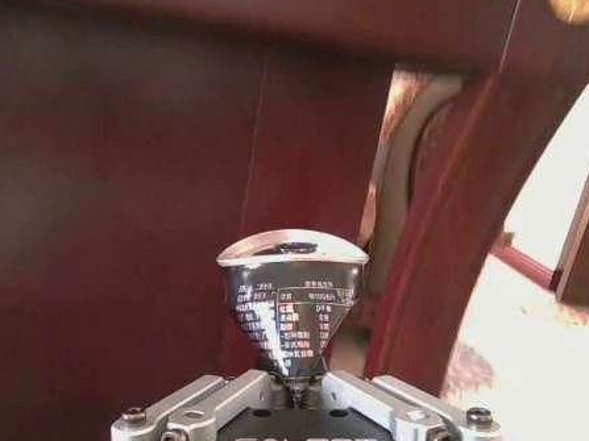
**Question:** Any idea how far the spot at pixel [514, 383] is from the spot at pixel [129, 100]?
(1) 3682 mm
(2) 1663 mm
(3) 1118 mm
(4) 2474 mm
**Answer:** 3

**Question:** How far away does the spot at pixel [216, 199] sit from the point where this was shot?
(1) 771 mm
(2) 1215 mm
**Answer:** 1

**Question:** Please tell me the depth of the spot at pixel [129, 100] as seen from the camera.
(1) 712 mm
(2) 390 mm
(3) 1299 mm
**Answer:** 1

**Question:** How far does the spot at pixel [228, 127] lie from the point of view of this shot?
(1) 741 mm
(2) 243 mm
(3) 424 mm
(4) 139 mm
**Answer:** 1

**Question:** Estimate the camera's range to the spot at pixel [173, 111].
(1) 1337 mm
(2) 725 mm
(3) 393 mm
**Answer:** 2

**Question:** What is the distance between the camera and the spot at pixel [514, 383]?
(1) 1282 mm
(2) 5155 mm
(3) 2571 mm
(4) 10334 mm
**Answer:** 1

**Question:** depth from camera for the spot at pixel [95, 199]
(1) 745 mm
(2) 385 mm
**Answer:** 1

**Question:** the depth at the spot at pixel [273, 200]?
(1) 2204 mm
(2) 1313 mm
(3) 782 mm
**Answer:** 3

